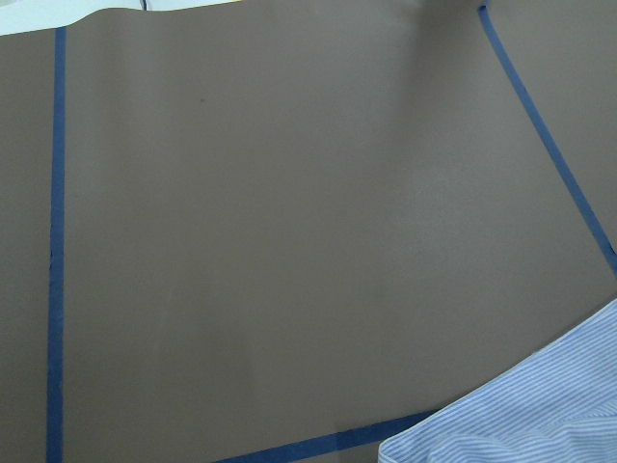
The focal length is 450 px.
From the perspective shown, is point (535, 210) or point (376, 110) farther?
point (376, 110)

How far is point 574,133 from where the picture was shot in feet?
1.241

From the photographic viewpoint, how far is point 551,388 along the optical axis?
28.8 centimetres

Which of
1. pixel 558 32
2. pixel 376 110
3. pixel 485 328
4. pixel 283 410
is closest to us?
pixel 283 410

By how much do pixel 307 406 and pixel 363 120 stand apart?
0.762 feet

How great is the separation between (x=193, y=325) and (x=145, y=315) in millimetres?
34

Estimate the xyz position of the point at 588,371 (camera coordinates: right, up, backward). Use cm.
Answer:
(18.3, -9.0, -29.2)

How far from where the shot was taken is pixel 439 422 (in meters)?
0.278

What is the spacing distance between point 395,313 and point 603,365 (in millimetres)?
139

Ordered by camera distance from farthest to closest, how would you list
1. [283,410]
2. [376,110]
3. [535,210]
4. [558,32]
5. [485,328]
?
[558,32], [376,110], [535,210], [485,328], [283,410]

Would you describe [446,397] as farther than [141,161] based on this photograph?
No

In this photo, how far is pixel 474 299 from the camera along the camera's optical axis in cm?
31.6

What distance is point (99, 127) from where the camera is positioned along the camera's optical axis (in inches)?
14.66

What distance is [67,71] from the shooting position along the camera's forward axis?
0.397 m

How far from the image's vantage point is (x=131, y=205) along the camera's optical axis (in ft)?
1.123

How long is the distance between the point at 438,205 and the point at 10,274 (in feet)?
1.043

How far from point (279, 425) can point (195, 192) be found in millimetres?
181

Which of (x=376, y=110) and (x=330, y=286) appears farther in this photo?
(x=376, y=110)

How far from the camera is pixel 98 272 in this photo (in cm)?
31.9

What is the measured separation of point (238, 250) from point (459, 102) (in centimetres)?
23.0

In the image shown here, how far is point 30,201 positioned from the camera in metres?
0.342

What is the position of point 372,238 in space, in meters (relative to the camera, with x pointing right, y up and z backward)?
(0.047, -0.003, -0.334)

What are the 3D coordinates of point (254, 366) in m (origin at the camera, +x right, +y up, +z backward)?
(-0.036, -0.086, -0.293)
